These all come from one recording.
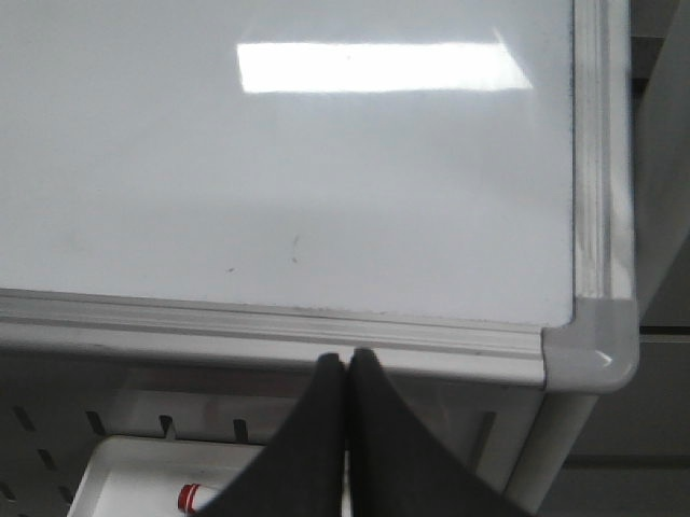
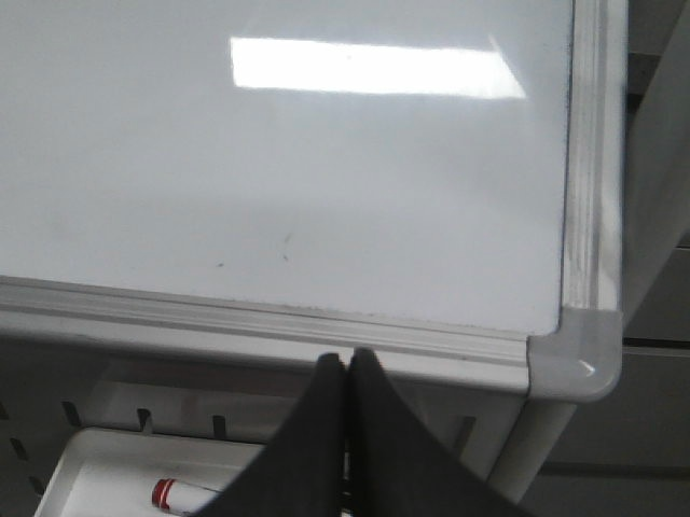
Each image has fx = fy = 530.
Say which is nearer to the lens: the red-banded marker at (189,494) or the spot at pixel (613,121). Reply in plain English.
The nearer one is the spot at pixel (613,121).
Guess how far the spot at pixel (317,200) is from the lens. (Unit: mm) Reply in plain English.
189 mm, roughly.
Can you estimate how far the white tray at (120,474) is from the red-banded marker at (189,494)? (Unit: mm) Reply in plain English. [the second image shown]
approx 42 mm
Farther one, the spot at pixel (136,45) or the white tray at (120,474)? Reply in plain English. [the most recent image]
The white tray at (120,474) is farther.
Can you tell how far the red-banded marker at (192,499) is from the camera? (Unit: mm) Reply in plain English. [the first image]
Roughly 286 mm from the viewpoint.
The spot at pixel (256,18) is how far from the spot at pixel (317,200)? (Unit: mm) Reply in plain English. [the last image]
Estimated: 74 mm.
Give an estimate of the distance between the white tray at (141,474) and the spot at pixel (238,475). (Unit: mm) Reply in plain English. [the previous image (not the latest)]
269 mm
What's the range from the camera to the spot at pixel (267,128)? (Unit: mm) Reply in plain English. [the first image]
It's about 195 mm away.
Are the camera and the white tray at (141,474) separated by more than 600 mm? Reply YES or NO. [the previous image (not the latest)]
NO.
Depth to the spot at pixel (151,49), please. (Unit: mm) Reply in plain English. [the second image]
Maybe 197 mm.
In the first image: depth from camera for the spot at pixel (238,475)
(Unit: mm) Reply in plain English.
I'd estimate 72 mm.
